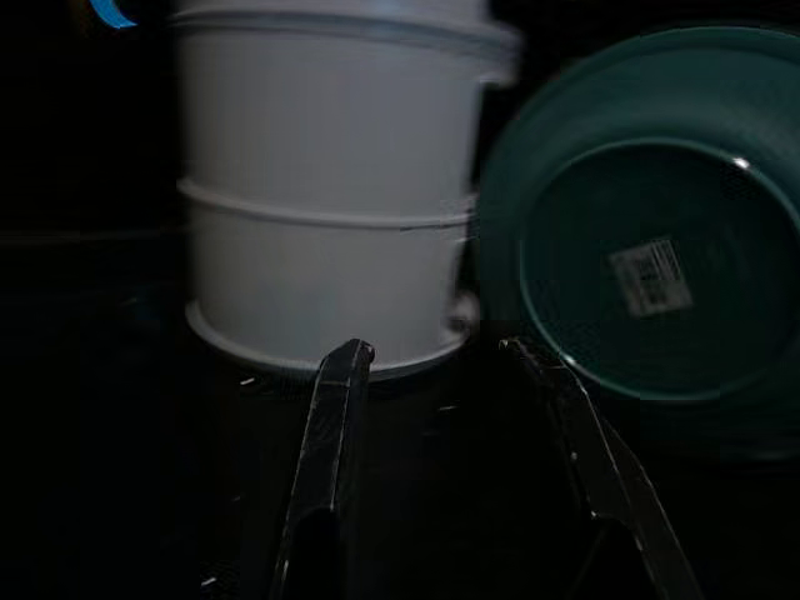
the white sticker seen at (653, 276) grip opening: 2.9 cm.
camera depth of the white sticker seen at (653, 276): 25.5 cm.
